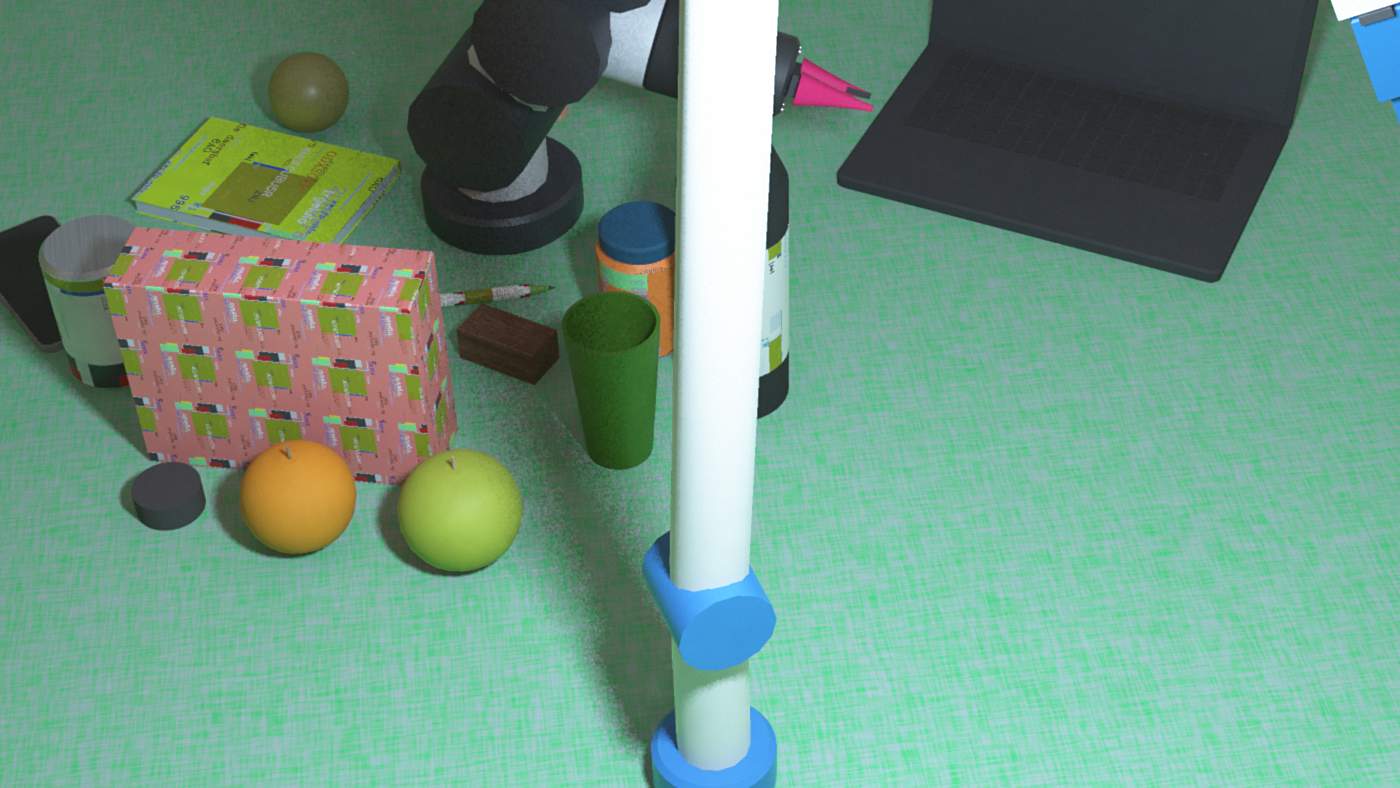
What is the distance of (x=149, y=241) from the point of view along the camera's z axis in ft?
4.89

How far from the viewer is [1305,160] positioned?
5.886 feet

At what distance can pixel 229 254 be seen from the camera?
4.852ft

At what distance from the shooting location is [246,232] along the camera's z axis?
5.744 feet

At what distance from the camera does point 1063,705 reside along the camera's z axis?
138.4cm

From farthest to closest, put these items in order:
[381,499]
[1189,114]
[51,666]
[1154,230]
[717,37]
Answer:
[1189,114], [1154,230], [381,499], [51,666], [717,37]

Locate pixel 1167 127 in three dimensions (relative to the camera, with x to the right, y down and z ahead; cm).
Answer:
(38.0, -21.7, 181.1)

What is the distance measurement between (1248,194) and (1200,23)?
156 millimetres

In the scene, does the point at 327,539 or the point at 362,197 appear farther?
the point at 362,197

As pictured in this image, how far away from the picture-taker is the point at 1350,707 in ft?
4.51

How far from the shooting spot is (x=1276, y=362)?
5.297ft

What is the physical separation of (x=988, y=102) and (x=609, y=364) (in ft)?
1.73

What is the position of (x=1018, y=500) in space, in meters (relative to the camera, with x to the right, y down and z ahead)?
(0.217, 0.073, 1.517)

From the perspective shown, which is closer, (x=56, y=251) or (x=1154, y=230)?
(x=56, y=251)

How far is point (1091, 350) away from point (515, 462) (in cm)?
42.9

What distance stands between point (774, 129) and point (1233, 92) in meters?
0.38

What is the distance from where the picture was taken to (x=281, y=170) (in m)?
1.80
